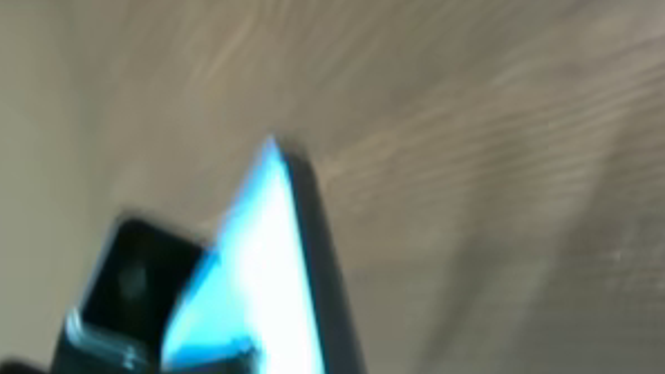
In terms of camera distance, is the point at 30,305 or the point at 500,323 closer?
the point at 500,323

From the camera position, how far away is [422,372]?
390 millimetres

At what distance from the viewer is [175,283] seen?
224 millimetres

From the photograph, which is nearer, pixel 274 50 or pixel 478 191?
pixel 478 191

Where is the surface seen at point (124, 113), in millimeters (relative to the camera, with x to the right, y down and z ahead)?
(-233, -82, 792)

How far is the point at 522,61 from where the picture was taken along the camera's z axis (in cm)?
31.4

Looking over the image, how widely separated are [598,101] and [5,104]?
30.55 inches

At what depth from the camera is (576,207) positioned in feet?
0.983

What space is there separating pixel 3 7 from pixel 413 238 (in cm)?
73.5

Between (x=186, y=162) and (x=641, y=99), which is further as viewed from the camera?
(x=186, y=162)

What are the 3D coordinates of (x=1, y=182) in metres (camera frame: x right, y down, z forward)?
(-0.403, -0.006, 0.845)

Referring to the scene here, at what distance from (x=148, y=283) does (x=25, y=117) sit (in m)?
0.742

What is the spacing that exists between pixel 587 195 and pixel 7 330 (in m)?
0.727

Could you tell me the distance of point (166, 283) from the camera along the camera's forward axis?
8.79 inches

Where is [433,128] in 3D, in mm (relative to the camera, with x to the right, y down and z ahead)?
(48, -28, 365)

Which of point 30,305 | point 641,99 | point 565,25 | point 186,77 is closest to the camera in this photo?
point 641,99

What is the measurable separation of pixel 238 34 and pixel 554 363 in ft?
1.083

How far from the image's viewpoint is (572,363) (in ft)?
1.010

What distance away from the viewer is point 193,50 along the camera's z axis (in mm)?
606

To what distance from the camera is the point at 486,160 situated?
33.7 cm

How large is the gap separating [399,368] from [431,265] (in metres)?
0.069

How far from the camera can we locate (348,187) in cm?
43.2

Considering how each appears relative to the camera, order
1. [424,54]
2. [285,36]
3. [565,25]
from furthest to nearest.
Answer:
[285,36], [424,54], [565,25]
